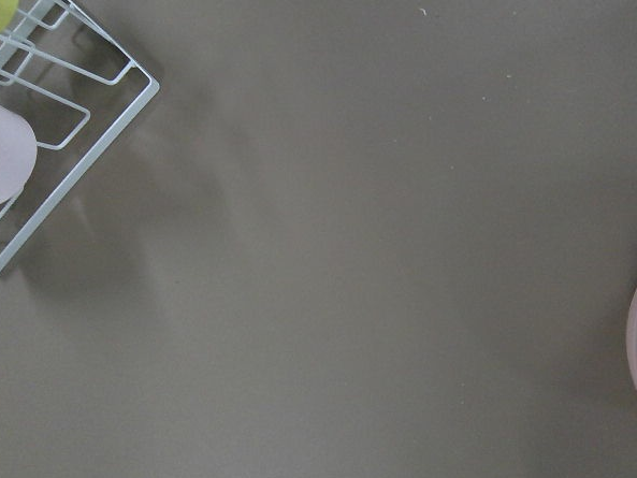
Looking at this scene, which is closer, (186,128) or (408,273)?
(408,273)

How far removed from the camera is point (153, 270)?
1.344 ft

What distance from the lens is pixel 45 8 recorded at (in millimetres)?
413

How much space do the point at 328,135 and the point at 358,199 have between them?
5.6 centimetres

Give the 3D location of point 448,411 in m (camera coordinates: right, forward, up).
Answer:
(0.099, 0.377, -0.132)

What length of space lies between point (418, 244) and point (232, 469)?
0.758ft

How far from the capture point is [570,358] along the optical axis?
1.203ft

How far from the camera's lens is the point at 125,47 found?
0.417 meters

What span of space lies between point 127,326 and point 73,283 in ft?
0.193

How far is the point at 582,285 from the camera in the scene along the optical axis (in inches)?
14.46

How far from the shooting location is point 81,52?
0.418 meters

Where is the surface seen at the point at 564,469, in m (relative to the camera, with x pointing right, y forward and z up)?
(0.183, 0.365, -0.172)

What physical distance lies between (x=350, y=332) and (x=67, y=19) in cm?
34.8

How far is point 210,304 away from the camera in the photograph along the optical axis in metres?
0.403

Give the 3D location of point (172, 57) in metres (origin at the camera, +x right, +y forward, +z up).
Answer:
(-0.119, 0.412, 0.148)

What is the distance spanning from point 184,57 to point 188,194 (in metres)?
0.112

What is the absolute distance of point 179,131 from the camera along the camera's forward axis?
0.410m

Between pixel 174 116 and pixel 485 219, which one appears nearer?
pixel 485 219

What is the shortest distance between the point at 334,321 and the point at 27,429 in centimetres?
27.5

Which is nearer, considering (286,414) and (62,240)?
(286,414)

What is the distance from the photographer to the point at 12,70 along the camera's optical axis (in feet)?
1.397
